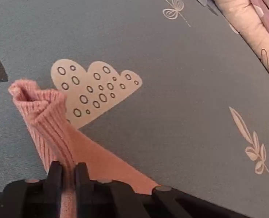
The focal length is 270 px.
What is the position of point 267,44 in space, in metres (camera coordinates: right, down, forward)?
(0.371, -0.166, 0.661)

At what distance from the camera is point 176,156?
284 mm

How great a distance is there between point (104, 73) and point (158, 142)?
0.302 feet

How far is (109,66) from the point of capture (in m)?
0.29

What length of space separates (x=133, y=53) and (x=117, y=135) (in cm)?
12.8

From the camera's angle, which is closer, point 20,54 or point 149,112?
point 20,54

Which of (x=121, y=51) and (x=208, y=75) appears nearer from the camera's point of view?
(x=121, y=51)

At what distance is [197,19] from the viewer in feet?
1.80

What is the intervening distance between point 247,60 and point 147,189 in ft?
1.64

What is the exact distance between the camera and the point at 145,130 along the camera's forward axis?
0.906 feet

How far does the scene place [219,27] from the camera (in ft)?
2.01

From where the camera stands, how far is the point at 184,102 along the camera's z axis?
0.34 meters

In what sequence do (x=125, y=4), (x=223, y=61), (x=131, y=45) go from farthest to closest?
(x=223, y=61) > (x=125, y=4) > (x=131, y=45)

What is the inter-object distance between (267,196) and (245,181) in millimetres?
63

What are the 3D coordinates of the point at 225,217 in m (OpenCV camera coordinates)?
(0.030, 0.033, 0.077)

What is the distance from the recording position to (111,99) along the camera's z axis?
0.27 m

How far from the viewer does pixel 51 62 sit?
24.8 cm

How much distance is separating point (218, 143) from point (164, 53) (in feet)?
0.48

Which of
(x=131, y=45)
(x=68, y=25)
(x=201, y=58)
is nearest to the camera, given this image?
(x=68, y=25)

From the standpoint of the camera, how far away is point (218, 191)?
297 mm

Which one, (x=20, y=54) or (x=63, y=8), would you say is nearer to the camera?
(x=20, y=54)

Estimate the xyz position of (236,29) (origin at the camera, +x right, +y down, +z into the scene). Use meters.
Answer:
(0.291, -0.214, 0.696)

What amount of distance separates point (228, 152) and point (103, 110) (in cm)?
19.2
